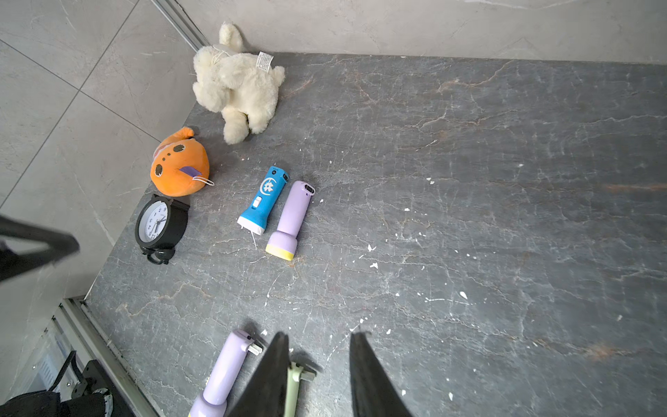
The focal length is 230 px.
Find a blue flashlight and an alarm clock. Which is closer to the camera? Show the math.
Blue flashlight: pixel (253, 218), depth ≈ 38.9 cm
Alarm clock: pixel (161, 226), depth ≈ 48.9 cm
Depths: 38.9 < 48.9
Closer: blue flashlight
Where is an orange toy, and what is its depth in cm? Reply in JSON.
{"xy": [179, 168], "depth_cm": 43.9}
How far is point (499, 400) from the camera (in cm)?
24.5
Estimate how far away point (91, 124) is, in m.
0.54
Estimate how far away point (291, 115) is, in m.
0.48
